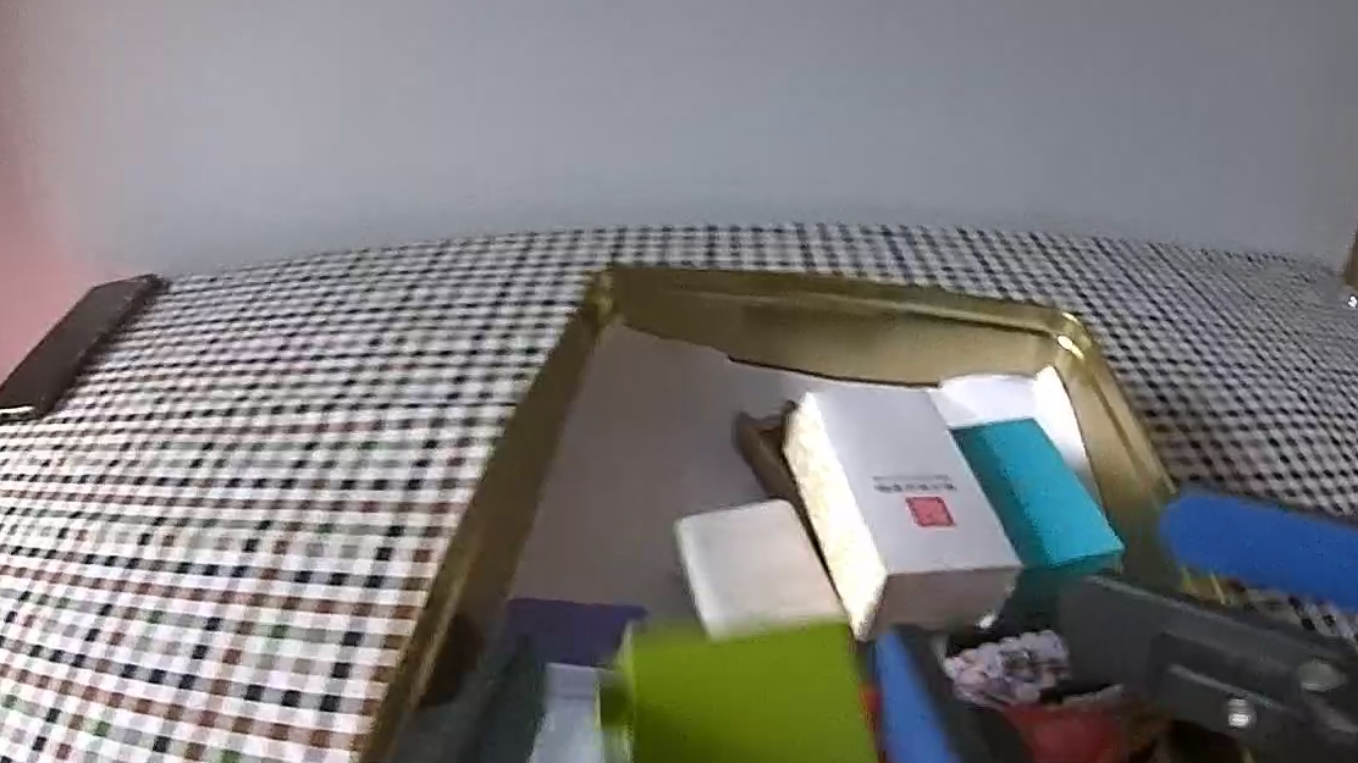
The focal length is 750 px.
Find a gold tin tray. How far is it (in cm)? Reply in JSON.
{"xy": [536, 449], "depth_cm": 23.2}
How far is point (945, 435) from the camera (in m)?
0.215
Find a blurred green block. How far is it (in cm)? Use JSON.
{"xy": [744, 718], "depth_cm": 11.4}
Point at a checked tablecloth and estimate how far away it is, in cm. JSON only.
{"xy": [182, 535], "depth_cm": 23.6}
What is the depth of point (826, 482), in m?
0.208
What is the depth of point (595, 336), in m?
0.287
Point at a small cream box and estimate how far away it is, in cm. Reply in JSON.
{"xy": [750, 565], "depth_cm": 20.1}
